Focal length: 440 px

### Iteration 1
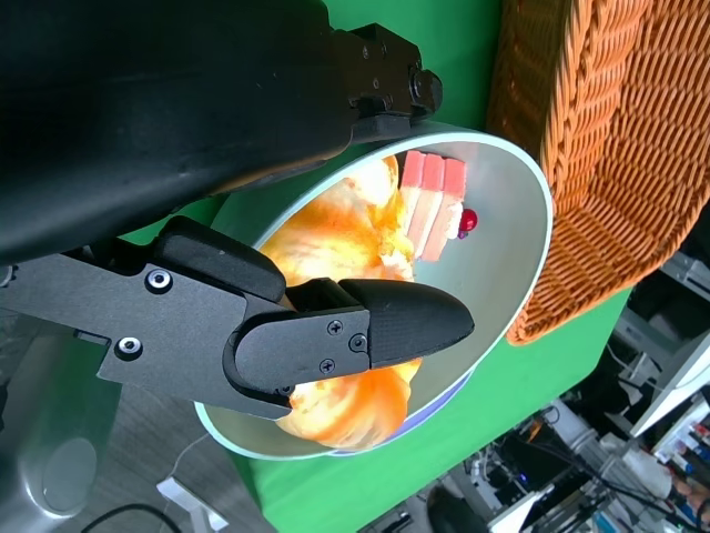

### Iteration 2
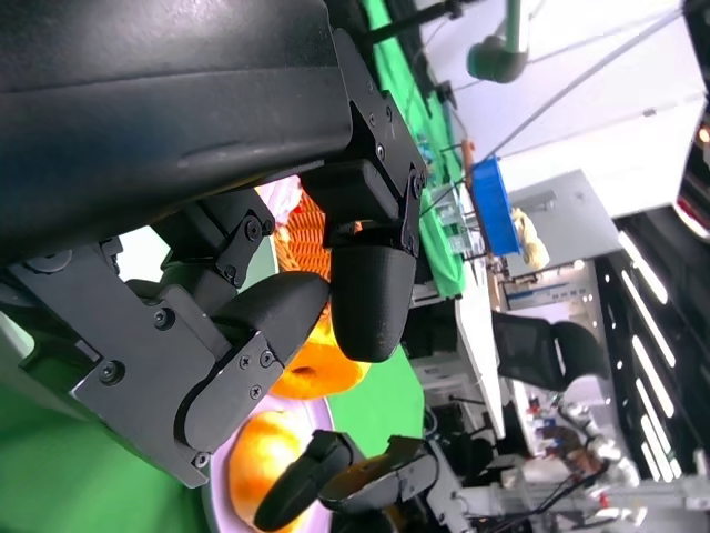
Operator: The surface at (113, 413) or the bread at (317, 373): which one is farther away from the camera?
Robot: the bread at (317, 373)
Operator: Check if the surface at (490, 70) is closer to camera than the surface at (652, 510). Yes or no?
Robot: yes
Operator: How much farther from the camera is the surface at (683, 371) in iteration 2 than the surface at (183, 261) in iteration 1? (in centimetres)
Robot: 440.5 centimeters
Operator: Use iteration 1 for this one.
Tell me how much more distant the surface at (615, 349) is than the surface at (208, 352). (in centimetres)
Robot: 277.8 centimeters
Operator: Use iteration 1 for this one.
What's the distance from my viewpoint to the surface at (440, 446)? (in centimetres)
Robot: 64.5 centimeters
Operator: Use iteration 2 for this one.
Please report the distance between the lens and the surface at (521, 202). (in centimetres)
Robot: 161.1 centimeters
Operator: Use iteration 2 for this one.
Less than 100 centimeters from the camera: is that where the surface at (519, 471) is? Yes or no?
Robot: no
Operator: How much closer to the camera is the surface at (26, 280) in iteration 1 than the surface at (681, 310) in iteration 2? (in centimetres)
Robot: 457.3 centimeters
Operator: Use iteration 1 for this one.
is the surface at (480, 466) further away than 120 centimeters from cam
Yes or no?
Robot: yes
